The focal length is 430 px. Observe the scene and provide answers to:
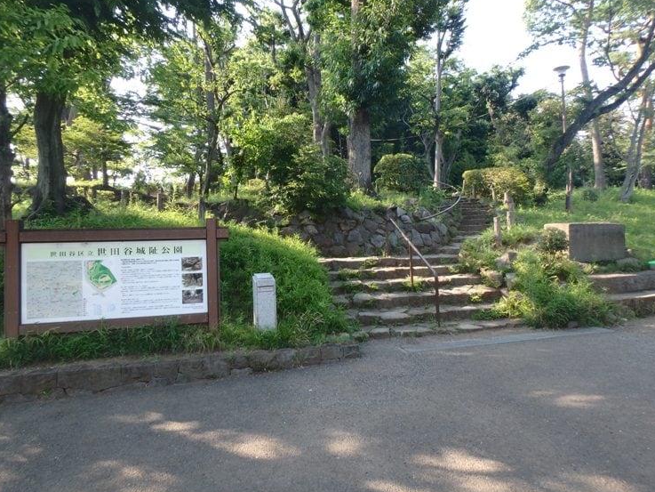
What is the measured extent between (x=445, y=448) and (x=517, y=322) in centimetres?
426

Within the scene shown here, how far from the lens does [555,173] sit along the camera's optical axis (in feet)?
55.3

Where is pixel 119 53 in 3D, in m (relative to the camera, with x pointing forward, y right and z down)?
(7.10, -3.49, -3.22)

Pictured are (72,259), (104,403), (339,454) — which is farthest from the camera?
(72,259)

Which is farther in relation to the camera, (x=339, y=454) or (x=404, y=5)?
(x=404, y=5)

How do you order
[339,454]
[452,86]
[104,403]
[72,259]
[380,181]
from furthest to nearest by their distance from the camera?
[452,86] → [380,181] → [72,259] → [104,403] → [339,454]

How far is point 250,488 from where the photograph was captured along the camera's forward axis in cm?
285

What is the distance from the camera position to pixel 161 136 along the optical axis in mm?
12304

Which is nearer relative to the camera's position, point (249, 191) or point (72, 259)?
point (72, 259)

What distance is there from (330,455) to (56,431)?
239 centimetres

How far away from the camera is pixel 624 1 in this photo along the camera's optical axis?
52.7ft

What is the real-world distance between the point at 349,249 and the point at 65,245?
5.98 meters

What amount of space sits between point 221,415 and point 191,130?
40.2 feet

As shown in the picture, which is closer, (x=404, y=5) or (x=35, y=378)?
(x=35, y=378)

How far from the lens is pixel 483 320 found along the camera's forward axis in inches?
278

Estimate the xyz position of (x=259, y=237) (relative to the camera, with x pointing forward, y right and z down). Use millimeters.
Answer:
(7903, -1271, -167)

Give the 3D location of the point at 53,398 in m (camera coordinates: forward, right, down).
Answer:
(4.35, -2.79, 1.55)

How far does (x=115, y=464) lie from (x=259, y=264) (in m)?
3.79

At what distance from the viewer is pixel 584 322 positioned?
22.5ft

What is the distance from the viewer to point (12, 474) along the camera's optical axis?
305 cm

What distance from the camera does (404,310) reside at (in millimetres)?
7162

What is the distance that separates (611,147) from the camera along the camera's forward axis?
2970cm

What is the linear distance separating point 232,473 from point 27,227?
6076mm
